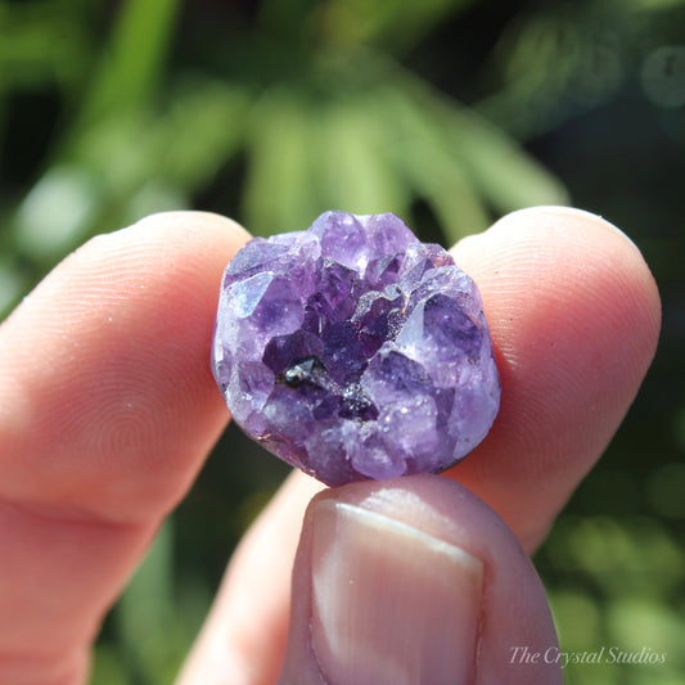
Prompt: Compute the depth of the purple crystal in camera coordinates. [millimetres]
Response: 92 millimetres

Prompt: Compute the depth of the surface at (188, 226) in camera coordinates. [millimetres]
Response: 100 millimetres

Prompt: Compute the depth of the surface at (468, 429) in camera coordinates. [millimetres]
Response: 89 millimetres

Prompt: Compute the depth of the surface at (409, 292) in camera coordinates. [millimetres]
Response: 92 millimetres

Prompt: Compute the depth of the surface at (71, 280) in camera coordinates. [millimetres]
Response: 98 millimetres

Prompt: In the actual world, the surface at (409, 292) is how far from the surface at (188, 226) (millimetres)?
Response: 21 millimetres

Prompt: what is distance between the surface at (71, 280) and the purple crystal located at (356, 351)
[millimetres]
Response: 26 millimetres

